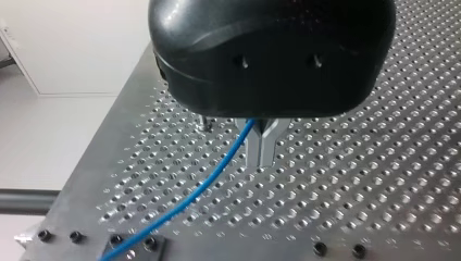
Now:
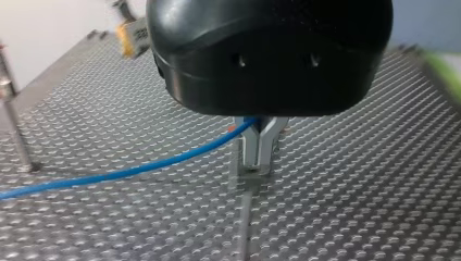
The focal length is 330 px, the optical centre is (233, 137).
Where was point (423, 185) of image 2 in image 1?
out of view
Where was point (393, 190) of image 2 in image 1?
out of view
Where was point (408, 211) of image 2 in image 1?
out of view
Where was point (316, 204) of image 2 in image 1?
out of view
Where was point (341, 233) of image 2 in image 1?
out of view
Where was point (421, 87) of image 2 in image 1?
out of view
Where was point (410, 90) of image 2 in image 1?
out of view
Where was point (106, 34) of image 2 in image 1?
out of view
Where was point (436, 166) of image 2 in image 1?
out of view
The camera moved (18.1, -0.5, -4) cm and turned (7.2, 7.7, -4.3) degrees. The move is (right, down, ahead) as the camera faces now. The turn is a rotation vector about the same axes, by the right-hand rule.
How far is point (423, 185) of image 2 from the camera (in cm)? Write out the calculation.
Match in image 1: out of view, so can't triangulate
Estimated depth ~ 43.3 cm
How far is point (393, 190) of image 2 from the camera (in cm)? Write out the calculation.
Match in image 1: out of view, so can't triangulate
Estimated depth ~ 42.2 cm
